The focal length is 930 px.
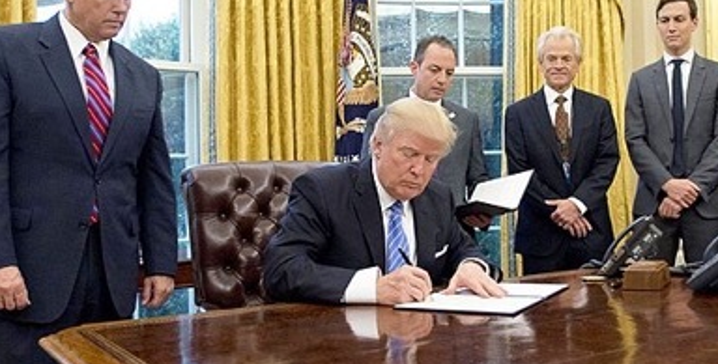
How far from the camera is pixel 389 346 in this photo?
1.66 m

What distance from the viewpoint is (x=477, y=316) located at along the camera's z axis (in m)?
2.01

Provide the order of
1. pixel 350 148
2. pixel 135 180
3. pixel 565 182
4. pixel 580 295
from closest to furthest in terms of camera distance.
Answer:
pixel 580 295 < pixel 135 180 < pixel 565 182 < pixel 350 148

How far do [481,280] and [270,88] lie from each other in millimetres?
2795

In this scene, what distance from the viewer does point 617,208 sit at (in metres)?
5.50

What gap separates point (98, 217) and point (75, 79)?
1.26ft

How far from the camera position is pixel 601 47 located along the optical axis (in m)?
5.55

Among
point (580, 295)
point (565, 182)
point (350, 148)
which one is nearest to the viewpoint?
point (580, 295)

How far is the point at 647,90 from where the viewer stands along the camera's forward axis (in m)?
4.05

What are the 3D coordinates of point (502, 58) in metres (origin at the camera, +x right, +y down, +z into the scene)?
(0.86, -0.74, 5.59)

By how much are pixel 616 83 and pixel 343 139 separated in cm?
178

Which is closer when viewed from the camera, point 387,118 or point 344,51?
point 387,118

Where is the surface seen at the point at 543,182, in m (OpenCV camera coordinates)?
(0.79, 0.00, 3.95)

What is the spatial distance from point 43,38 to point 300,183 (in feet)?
2.69

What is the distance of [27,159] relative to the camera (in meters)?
2.60

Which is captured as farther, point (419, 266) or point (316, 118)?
point (316, 118)

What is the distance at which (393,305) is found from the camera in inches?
86.5

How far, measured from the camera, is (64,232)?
8.49 ft

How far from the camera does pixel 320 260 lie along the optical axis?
2.49m

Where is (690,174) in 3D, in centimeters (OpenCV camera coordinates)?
(142, -3, 389)

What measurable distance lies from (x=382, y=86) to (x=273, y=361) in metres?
4.00

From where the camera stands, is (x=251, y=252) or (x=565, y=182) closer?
(x=251, y=252)

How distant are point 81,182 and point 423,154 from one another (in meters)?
0.95
